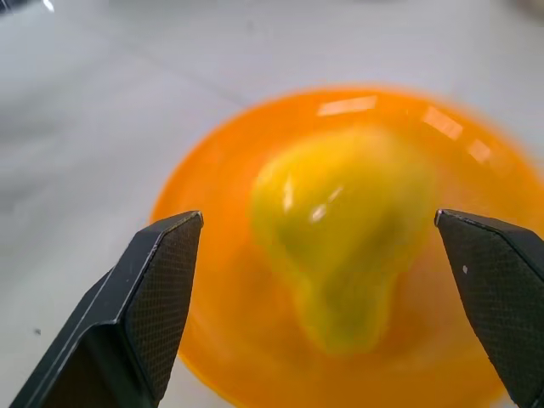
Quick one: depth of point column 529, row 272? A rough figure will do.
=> It's 6 cm away.
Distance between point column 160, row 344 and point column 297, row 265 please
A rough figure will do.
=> They're about 8 cm apart.
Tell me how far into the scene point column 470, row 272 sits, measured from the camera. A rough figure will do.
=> Roughly 9 cm.
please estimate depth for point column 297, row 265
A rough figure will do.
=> About 14 cm.
